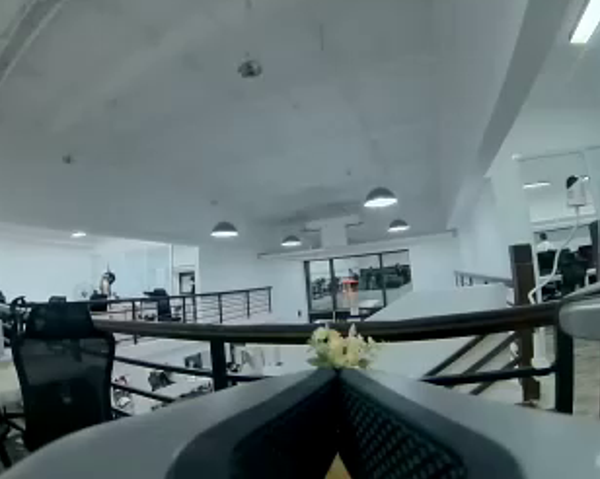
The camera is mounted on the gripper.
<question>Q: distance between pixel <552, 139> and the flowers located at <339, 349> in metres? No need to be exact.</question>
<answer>That's roughly 3.5 metres.</answer>
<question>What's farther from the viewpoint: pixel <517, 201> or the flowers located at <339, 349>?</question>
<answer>Pixel <517, 201> is more distant.</answer>
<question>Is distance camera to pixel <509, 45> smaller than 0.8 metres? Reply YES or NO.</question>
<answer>NO.</answer>
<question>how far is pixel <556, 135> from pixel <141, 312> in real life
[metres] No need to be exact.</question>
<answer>They're about 6.9 metres apart.</answer>
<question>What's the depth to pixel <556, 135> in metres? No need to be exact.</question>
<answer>That's 2.4 metres.</answer>
